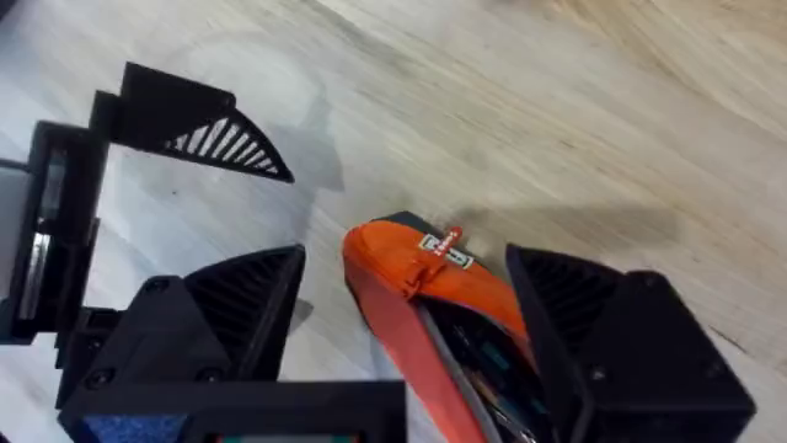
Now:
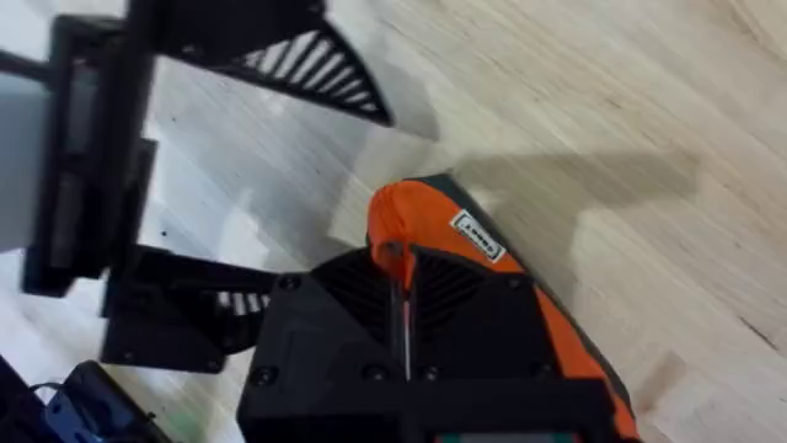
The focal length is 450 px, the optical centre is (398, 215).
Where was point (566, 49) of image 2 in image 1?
[520, 102]
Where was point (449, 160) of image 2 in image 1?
[433, 208]
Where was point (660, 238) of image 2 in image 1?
[626, 259]
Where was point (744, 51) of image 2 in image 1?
[671, 91]
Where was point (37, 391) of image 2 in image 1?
out of view
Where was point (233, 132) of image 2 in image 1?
[229, 199]
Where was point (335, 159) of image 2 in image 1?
[325, 215]
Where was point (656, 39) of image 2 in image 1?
[596, 88]
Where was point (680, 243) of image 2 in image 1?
[644, 262]
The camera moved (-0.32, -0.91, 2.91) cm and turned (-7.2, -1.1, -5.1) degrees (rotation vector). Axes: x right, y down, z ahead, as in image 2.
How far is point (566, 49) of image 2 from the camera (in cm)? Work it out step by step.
Same point in image 1: (520, 102)
Lens distortion: small
With the camera's turn undone = (520, 102) rotated by (7.2, 1.1, 5.1) degrees = (547, 51)
Shift in x = 547 − 566 = -19 px
Pixels from centre = 547 − 398 = 149 px
Depth = (focal length × move right − pixels from centre × move ahead) ÷ shift = (450 × (-0.32) − 149 × 2.91) ÷ (-19) = (-144 − 433.59) ÷ (-19) = -577.59 ÷ (-19) = 30.4 cm
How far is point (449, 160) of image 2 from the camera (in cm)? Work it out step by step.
Same point in image 1: (433, 208)
Lens distortion: small
With the camera's turn undone = (433, 208) rotated by (7.2, 1.1, 5.1) degrees = (445, 155)
Shift in y = 155 − 160 = -5 px, too small to triangulate
Estimated depth ≈ 32.8 cm
